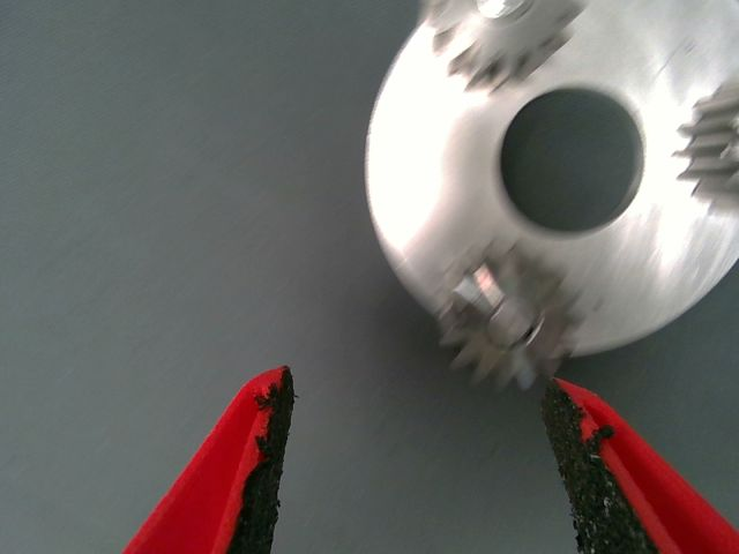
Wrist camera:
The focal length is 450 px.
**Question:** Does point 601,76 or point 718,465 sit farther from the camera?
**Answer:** point 718,465

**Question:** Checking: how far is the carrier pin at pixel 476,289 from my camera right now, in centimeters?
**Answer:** 15.1

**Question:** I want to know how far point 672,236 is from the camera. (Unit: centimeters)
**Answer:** 14.5

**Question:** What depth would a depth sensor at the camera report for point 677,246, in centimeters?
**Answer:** 14.5

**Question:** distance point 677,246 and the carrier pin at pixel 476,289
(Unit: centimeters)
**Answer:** 6.7

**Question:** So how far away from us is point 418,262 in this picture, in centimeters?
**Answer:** 15.4

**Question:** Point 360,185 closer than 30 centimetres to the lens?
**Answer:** Yes

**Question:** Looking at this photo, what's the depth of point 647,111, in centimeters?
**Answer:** 13.9

